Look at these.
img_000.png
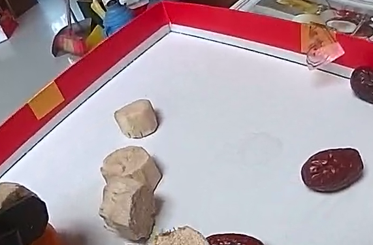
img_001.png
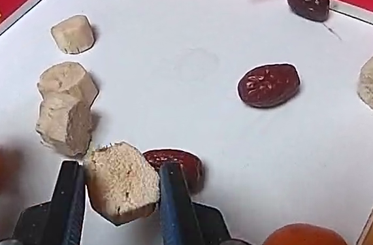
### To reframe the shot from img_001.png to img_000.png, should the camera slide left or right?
Left

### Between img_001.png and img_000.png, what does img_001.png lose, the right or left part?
Left

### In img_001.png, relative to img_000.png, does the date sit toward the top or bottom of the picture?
Top

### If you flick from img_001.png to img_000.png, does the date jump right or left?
Right

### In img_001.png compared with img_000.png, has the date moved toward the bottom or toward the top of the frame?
Toward the top

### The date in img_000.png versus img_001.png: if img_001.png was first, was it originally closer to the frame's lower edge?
No

